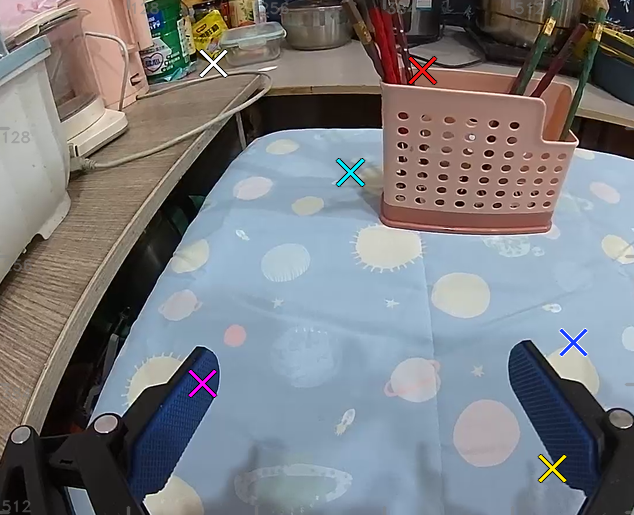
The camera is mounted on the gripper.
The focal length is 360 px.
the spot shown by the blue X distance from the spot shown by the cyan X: 307 mm
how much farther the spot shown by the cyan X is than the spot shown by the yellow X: 252 mm
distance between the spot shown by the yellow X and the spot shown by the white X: 934 mm
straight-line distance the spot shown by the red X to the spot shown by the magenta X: 306 mm
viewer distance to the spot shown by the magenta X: 103 mm
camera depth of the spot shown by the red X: 284 mm
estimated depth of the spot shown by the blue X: 227 mm
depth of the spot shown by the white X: 749 mm
